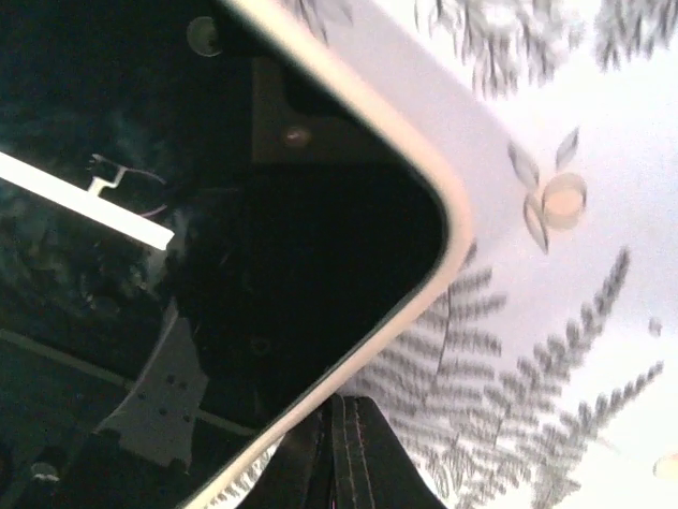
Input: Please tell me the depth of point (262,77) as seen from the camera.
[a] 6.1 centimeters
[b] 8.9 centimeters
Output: [a]
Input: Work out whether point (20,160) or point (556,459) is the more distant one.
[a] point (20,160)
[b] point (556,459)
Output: [b]
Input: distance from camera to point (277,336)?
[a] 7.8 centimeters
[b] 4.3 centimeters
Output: [a]
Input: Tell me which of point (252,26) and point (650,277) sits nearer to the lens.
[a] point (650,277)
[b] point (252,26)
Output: [b]
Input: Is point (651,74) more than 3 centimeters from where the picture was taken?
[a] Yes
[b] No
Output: [a]
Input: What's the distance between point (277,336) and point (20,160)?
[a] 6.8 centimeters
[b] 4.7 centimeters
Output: [b]
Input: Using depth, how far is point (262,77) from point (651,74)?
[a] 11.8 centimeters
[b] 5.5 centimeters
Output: [b]
